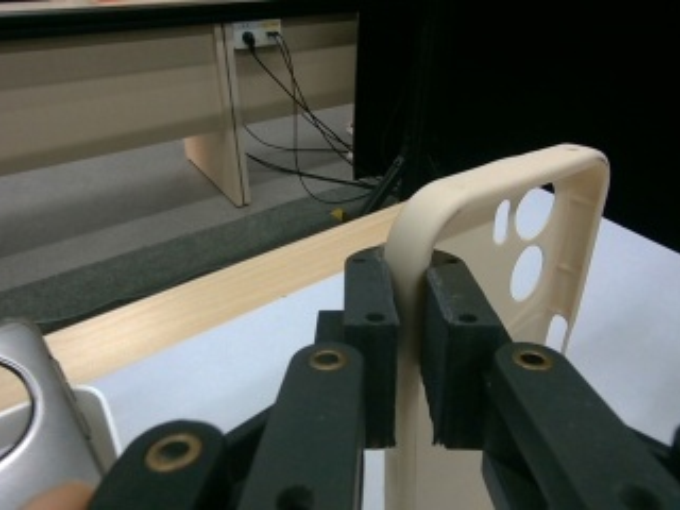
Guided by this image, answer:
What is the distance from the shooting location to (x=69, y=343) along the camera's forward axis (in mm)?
428

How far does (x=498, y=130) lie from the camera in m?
1.31

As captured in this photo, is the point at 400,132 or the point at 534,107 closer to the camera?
the point at 534,107

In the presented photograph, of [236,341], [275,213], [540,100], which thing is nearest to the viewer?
[236,341]

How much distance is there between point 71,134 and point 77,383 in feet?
4.22

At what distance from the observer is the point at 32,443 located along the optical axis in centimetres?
22.9

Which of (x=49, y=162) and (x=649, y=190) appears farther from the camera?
(x=49, y=162)

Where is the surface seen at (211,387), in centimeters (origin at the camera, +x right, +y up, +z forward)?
(-9.9, -10.3, 36.1)

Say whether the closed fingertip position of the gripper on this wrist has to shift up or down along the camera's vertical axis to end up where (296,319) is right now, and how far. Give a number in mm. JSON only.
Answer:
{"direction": "down", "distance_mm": 51}

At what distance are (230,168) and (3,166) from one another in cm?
71.0

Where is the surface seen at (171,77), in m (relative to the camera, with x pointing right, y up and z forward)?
(-0.535, 0.565, 1.492)

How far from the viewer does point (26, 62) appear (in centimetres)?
127.9

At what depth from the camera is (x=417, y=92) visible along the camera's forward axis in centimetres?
142.5

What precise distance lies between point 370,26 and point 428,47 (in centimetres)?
18.4

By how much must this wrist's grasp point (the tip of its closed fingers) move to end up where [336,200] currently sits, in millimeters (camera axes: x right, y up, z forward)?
(-26, 233, 1812)

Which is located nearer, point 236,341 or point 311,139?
point 236,341

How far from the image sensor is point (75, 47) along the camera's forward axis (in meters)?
1.32

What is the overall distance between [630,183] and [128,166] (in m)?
2.01

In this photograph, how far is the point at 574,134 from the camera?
43.80 inches

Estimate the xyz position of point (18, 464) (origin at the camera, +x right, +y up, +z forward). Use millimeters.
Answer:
(-153, -100, 226)

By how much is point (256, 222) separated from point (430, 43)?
888mm

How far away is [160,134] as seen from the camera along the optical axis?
157.5 centimetres

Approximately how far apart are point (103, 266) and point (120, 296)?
0.611ft

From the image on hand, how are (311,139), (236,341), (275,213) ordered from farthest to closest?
1. (311,139)
2. (275,213)
3. (236,341)

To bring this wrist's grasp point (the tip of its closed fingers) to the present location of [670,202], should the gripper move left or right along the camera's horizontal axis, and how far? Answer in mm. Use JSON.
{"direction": "right", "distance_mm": 710}

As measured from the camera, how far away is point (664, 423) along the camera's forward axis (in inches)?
13.09

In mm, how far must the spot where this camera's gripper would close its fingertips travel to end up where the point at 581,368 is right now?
332
